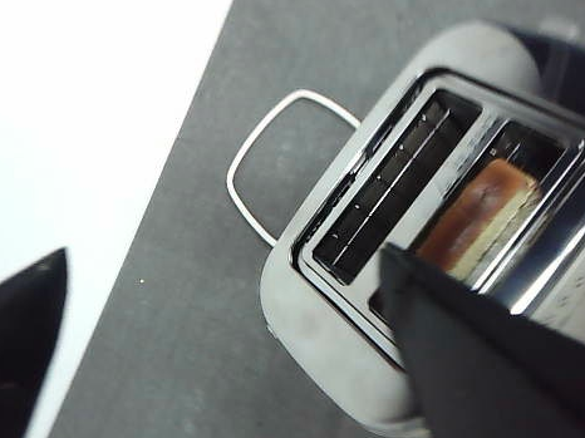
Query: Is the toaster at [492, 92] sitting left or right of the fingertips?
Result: Should be right.
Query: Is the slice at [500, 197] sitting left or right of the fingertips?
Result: Should be right.
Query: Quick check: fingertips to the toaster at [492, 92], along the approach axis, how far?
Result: Estimated 9.2 in.
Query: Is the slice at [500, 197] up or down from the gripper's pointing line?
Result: Move the gripper down.
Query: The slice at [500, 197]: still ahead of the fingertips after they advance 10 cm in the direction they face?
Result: Yes
